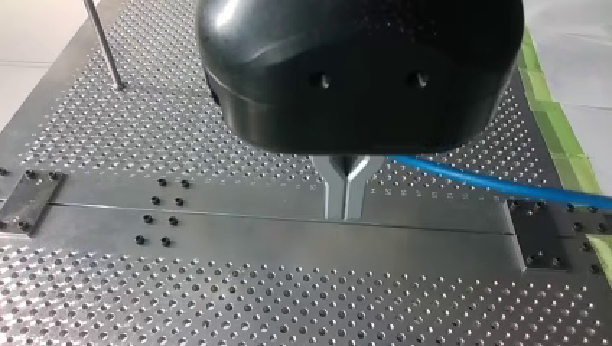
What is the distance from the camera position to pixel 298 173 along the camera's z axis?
1.951 feet

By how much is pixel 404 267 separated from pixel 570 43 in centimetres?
62.8

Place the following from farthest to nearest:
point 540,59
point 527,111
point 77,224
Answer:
1. point 540,59
2. point 527,111
3. point 77,224

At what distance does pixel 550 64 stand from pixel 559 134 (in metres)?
0.198

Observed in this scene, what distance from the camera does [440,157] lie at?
0.621m

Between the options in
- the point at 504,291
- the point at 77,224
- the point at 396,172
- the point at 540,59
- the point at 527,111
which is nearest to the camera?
the point at 504,291

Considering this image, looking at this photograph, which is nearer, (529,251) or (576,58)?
(529,251)

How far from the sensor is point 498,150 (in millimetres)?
632

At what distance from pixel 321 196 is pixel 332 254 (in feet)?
0.287

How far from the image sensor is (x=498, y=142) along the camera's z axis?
0.644 metres

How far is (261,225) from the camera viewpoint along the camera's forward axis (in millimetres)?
536

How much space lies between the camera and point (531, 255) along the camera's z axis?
1.676 ft

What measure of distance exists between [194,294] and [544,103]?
23.83 inches

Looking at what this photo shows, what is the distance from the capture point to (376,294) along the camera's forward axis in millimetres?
480

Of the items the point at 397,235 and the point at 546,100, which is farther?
the point at 546,100

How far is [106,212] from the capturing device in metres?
0.542

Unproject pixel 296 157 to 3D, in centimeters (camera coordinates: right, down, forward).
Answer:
(-2.0, -4.0, 61.3)

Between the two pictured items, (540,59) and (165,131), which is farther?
(540,59)

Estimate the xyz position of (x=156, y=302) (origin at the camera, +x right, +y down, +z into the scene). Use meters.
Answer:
(-0.166, 0.124, 0.472)

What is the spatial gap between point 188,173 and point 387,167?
271mm

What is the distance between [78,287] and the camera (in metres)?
0.476

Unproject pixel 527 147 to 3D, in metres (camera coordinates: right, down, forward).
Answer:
(0.314, -0.057, 0.638)

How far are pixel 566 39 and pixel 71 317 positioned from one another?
93.4cm
